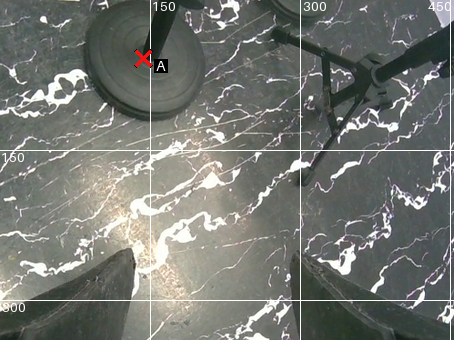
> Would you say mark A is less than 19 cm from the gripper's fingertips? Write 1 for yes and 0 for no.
0
